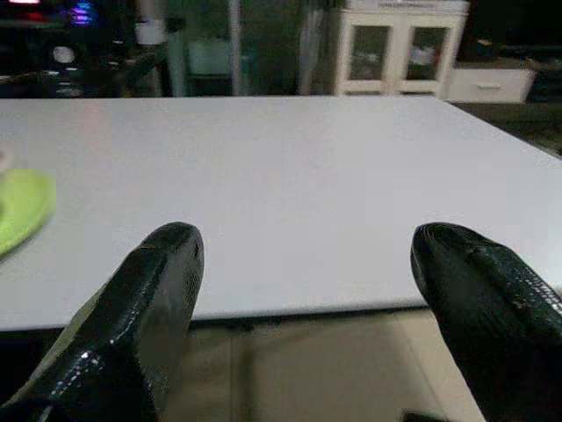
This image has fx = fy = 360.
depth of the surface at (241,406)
84.0 centimeters.
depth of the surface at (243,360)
94.8 centimeters.
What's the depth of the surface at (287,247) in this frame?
31.2 centimeters.
